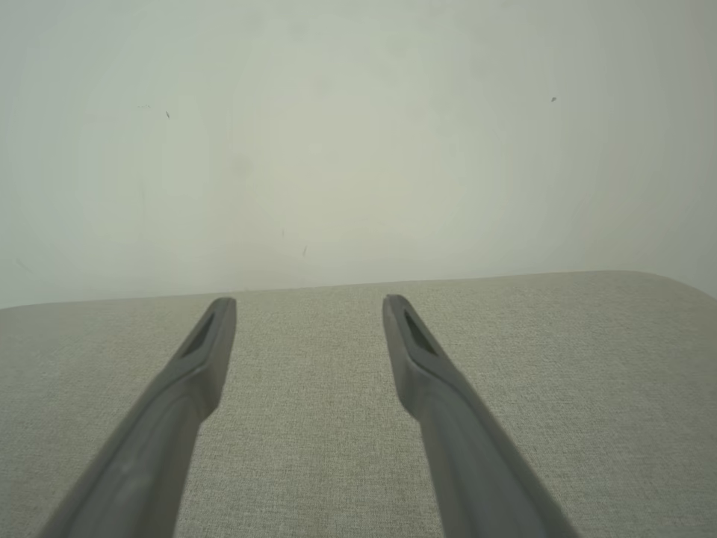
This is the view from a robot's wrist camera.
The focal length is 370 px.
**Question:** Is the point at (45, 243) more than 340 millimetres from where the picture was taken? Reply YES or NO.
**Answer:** YES

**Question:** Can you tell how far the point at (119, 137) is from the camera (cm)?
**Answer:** The point at (119, 137) sits about 57.4 centimetres away.

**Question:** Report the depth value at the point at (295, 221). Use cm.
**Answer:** 61.1 centimetres or so.

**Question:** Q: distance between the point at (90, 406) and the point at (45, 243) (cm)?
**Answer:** It's about 54.0 centimetres.

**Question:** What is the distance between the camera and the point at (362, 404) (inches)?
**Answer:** Roughly 10.7 inches from the viewpoint.

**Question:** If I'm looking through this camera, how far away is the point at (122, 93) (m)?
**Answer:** 0.552 metres, roughly.

